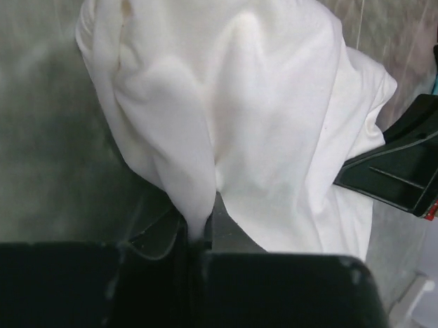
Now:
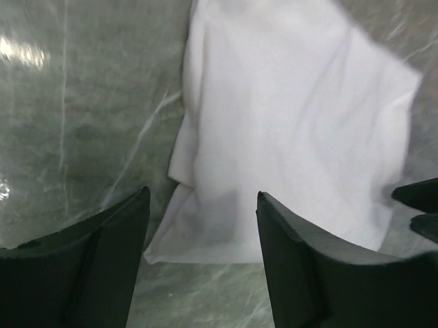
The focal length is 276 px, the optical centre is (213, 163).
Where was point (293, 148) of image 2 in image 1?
out of view
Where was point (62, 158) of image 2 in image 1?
out of view
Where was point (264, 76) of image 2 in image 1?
out of view
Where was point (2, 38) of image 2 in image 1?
out of view
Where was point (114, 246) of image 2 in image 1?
on the gripper
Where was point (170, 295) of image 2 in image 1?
out of view
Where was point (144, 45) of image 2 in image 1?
out of view
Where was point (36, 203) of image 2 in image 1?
out of view
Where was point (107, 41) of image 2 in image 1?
out of view
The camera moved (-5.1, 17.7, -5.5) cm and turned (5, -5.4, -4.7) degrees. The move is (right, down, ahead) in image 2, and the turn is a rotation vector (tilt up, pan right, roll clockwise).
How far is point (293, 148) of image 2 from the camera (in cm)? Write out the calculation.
Match in image 1: out of view, so can't triangulate
Depth ≈ 21.3 cm
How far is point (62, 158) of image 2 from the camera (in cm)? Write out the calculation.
Match in image 1: out of view, so can't triangulate
Depth ≈ 15.1 cm
